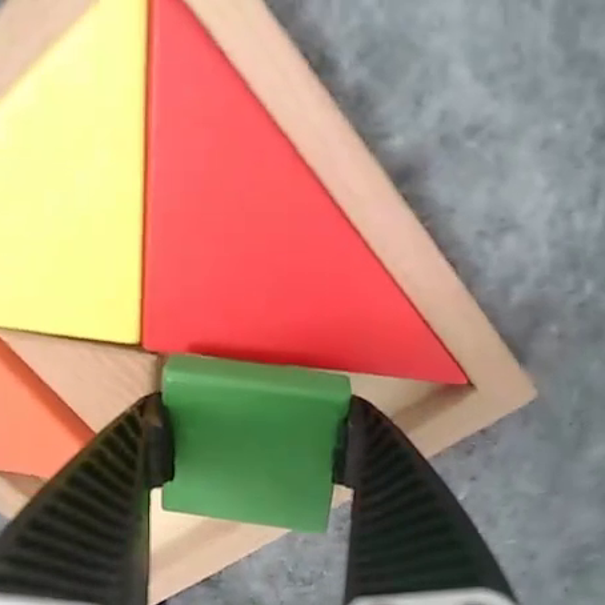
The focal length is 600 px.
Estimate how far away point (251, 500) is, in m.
0.127
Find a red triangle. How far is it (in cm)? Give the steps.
Position in the image: (253, 255)
Edge pixels: (142, 317), (319, 183)
Size in the image = sqrt((319 - 142)^2 + (317 - 183)^2) = 222 px
Physical size ≈ 4.6 cm
Distance = focal length * physical size / size in the image = 600 * 4.6 / 222 = 12.4 cm
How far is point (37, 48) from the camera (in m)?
0.106
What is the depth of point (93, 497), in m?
0.095
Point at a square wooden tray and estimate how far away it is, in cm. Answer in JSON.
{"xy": [477, 384], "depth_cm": 13.5}
